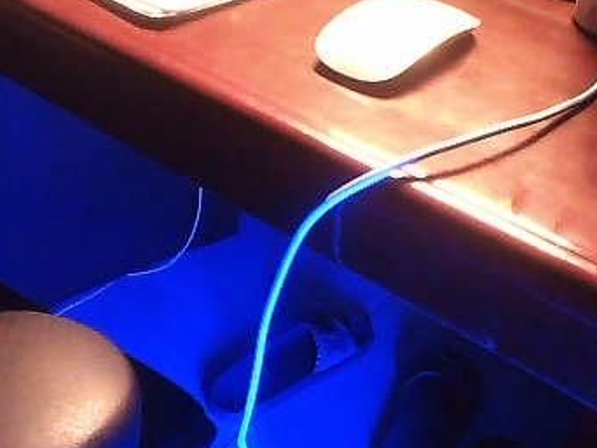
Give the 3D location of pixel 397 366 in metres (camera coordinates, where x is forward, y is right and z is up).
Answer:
(1.268, 0.158, -0.230)

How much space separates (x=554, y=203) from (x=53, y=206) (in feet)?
3.359

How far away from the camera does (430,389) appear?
47.04 inches

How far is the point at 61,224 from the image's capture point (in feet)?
4.166

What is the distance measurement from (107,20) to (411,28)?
6.57 inches

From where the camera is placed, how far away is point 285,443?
1.166 metres

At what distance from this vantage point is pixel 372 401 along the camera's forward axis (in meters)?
1.222

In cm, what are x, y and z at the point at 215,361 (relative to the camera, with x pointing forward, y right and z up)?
(129.0, -13.0, -21.9)

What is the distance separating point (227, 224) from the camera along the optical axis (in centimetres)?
151.1

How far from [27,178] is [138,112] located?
80.3 cm

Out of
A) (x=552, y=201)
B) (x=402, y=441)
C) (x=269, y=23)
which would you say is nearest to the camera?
(x=552, y=201)

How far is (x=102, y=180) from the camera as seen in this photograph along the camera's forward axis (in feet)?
4.170

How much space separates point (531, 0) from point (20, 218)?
909 mm

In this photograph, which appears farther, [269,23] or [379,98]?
[269,23]

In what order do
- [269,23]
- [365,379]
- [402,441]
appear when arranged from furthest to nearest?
[365,379]
[402,441]
[269,23]

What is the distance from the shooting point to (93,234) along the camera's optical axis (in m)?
1.323

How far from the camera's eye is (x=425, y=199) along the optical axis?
0.338m

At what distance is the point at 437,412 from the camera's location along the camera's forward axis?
1165 millimetres

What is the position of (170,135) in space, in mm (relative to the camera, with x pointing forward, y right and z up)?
(426, -67, 47)

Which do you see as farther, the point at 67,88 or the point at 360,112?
the point at 67,88

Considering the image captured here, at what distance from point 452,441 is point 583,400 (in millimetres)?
848

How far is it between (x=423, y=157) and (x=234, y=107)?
0.318ft

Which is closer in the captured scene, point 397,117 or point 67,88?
point 397,117
